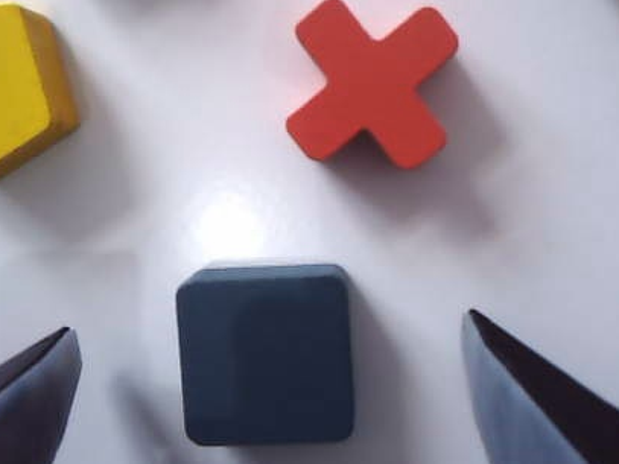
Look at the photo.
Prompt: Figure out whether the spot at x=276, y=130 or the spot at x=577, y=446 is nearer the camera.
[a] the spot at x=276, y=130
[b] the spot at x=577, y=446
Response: [b] the spot at x=577, y=446

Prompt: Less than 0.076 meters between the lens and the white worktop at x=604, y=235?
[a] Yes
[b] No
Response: [b] No

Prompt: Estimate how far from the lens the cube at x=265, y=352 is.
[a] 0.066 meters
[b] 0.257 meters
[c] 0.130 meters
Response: [c] 0.130 meters

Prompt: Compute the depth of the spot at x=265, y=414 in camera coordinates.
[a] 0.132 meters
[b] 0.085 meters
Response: [a] 0.132 meters

